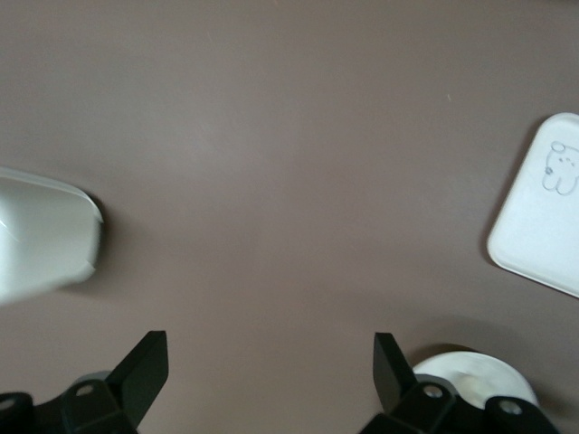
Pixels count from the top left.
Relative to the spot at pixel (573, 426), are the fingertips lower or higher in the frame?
higher
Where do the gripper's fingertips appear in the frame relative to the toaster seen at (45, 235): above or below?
below
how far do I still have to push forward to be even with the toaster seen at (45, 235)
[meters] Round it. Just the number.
0.26
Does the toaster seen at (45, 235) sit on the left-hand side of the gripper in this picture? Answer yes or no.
yes
